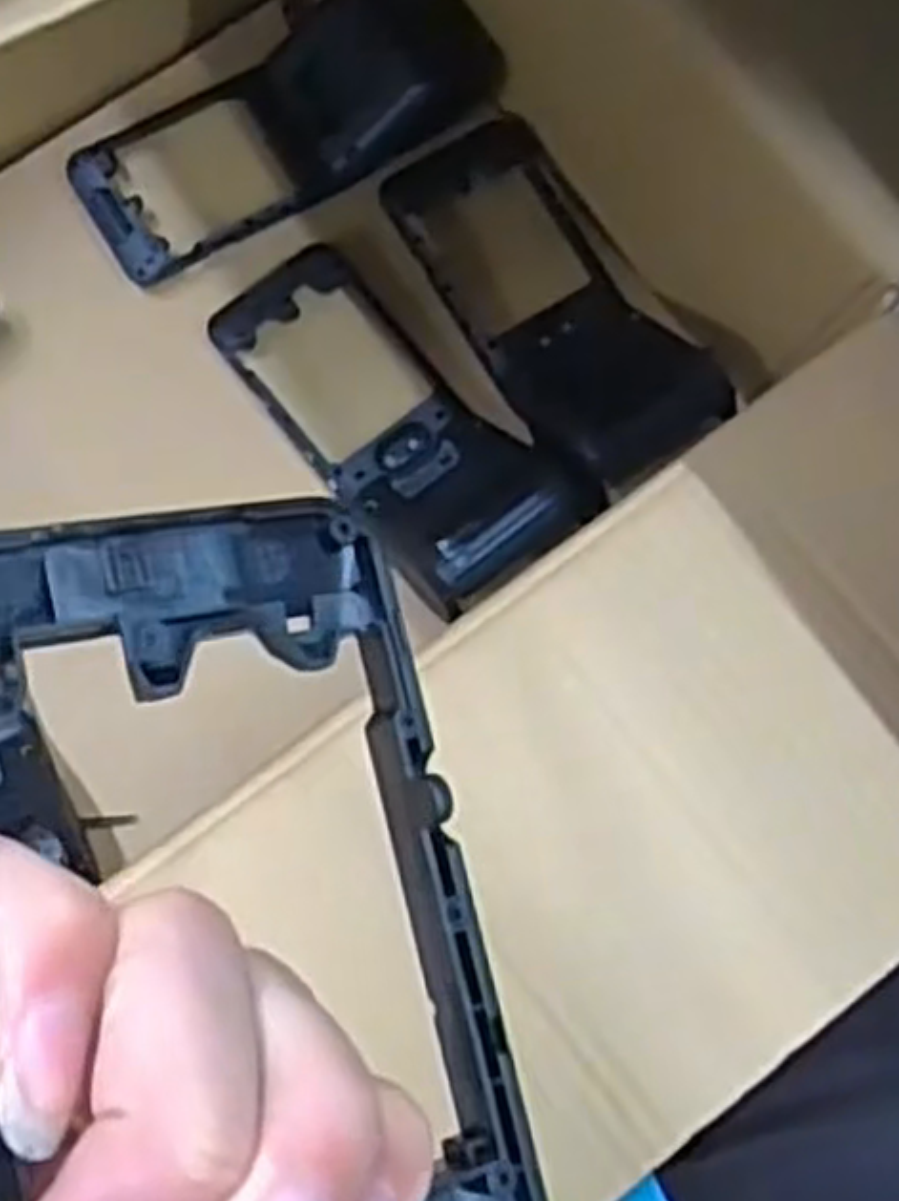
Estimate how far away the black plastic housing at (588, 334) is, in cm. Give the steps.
Opposite edges: (426, 153), (673, 458)
Real size ≈ 17.2 cm
Size in the image = √((673 - 426)² + (458 - 153)²) = 392 px
Focal length ≈ 1360 px
Depth = focal length × real size / size in the image = 1360 × 17.2 / 392 = 59.7 cm
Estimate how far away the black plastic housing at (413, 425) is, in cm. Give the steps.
Opposite edges: (279, 265), (531, 565)
Real size ≈ 16.7 cm
Size in the image = √((531 - 279)² + (565 - 265)²) = 392 px
Depth = focal length × real size / size in the image = 1360 × 16.7 / 392 = 57.9 cm
